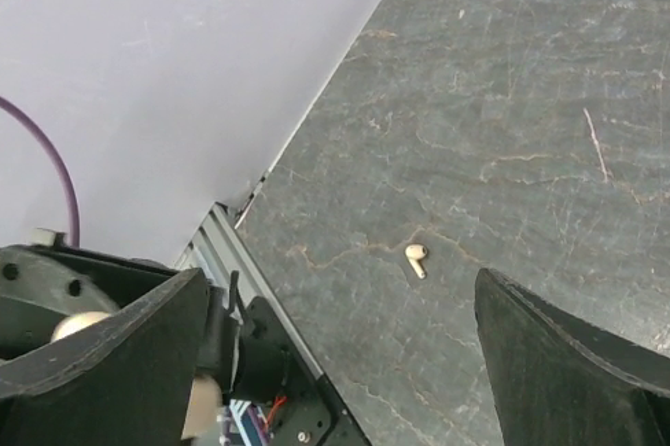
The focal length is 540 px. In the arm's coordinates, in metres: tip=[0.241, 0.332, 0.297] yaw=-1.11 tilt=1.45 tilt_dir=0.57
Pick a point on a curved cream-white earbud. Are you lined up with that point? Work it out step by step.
Curved cream-white earbud: pixel (415, 251)
Spot straight below the gripper: (648, 412)
Gap right in the image ~ -0.153 m
Gap up in the image ~ 0.159 m
Image right, in the arm's axes = (cos(yaw), sin(yaw)) = (cos(-1.11), sin(-1.11)) = (0.445, -0.896)
Image up, in the arm's axes = (-sin(yaw), cos(yaw)) = (0.896, 0.445)
Move = gap right * image right + gap up * image up = -0.153 * (0.445, -0.896) + 0.159 * (0.896, 0.445) = (0.074, 0.208) m
Target = tip + move = (0.241, 0.332) + (0.074, 0.208) = (0.315, 0.540) m
Length of the move = sqrt(0.074**2 + 0.208**2) = 0.221 m
Lined up (within 0.02 m)? 0.221 >= 0.02, so no
